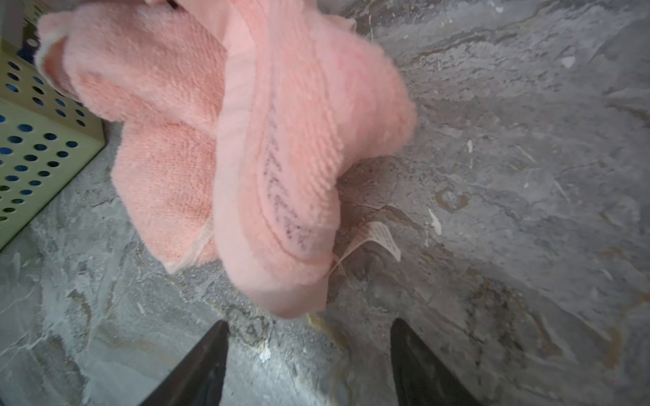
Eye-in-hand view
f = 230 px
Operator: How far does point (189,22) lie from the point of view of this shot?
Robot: 11.5 centimeters
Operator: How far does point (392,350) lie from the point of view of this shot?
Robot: 9.5 centimeters
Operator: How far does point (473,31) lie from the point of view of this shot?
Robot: 14.1 centimeters
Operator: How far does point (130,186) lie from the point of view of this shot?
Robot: 13.0 centimeters
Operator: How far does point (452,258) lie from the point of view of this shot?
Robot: 11.8 centimeters
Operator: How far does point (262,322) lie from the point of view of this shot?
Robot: 13.8 centimeters
